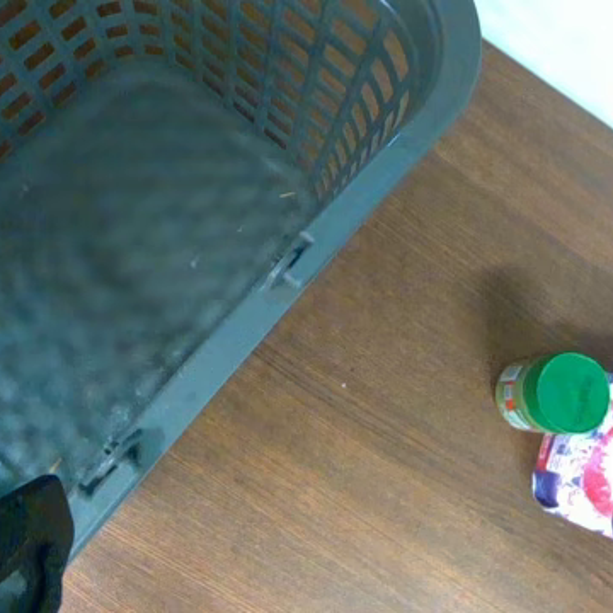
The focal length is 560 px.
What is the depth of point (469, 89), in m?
0.251
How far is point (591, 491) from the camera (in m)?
0.465
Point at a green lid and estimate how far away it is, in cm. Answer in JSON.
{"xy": [567, 399], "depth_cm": 44.8}
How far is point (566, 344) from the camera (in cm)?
54.7
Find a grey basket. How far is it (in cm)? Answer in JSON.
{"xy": [97, 169], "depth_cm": 46.8}
